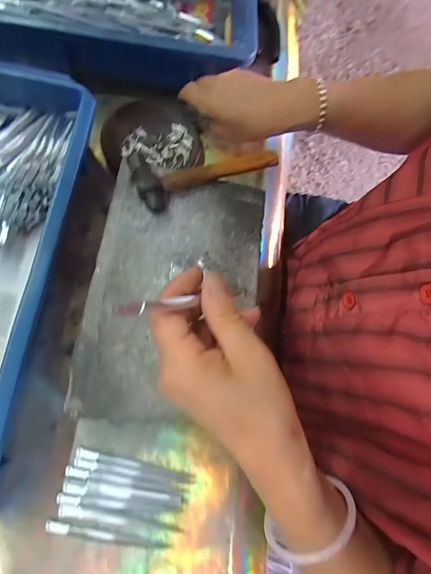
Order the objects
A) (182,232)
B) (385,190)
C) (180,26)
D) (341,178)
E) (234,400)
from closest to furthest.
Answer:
(234,400), (385,190), (182,232), (180,26), (341,178)

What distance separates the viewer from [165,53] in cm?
37.9

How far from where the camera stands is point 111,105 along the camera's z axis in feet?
1.418

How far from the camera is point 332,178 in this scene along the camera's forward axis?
3.840 feet

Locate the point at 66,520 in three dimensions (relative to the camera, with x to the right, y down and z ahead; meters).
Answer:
(-0.127, 0.199, 0.287)

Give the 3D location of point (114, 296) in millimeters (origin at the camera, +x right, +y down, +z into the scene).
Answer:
(-90, 8, 299)

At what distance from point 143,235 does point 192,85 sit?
19.8 centimetres

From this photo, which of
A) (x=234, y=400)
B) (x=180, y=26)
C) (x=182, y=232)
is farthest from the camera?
(x=180, y=26)

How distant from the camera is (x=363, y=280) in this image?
0.263 m

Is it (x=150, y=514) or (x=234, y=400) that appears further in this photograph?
(x=150, y=514)

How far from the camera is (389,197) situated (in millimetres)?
271

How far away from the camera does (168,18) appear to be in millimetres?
471

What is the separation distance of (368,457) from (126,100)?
0.466m

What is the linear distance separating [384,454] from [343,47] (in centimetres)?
154.5

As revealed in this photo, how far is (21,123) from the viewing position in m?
0.350

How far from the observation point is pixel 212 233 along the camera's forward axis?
335 millimetres

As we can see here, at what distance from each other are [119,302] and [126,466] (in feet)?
0.491

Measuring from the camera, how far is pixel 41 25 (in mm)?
357

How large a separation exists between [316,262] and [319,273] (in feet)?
0.041

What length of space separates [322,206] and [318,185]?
0.693 m

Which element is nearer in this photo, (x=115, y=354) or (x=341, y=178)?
(x=115, y=354)

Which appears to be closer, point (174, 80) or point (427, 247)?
point (427, 247)

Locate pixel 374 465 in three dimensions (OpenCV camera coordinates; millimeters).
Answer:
(123, 138, 272)
